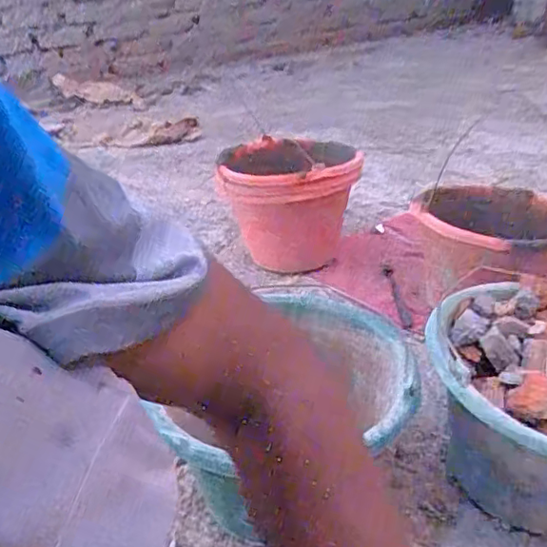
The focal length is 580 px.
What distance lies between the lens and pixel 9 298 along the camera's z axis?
18.9cm

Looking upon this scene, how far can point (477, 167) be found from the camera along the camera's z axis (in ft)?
4.740

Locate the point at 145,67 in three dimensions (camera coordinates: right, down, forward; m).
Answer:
(-0.407, -0.655, 1.854)

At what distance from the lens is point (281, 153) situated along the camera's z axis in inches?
38.47

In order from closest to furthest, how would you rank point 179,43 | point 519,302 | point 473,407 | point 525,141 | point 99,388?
point 99,388, point 473,407, point 519,302, point 525,141, point 179,43

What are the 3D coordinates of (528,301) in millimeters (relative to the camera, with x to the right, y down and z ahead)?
(273, 30, 627)

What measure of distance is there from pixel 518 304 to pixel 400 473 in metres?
0.225

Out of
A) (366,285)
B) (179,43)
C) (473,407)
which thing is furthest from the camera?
(179,43)

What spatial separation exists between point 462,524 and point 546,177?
91.9 centimetres

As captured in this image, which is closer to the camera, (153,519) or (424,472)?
(153,519)

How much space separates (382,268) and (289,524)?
507 millimetres

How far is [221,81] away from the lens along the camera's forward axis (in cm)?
174.8

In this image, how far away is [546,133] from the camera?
4.697 ft

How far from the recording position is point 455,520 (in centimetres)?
59.6

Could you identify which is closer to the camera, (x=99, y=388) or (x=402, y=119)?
(x=99, y=388)

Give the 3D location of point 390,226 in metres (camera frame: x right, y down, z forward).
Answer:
(0.221, -0.088, 1.105)

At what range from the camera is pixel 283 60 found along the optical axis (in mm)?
1770

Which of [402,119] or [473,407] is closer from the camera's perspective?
[473,407]

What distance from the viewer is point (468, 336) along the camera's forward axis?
0.595 metres

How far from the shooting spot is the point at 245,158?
105.9 cm

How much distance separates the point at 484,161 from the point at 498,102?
460mm

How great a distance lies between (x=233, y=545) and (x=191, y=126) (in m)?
1.052

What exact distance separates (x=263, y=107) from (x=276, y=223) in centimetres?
107.9
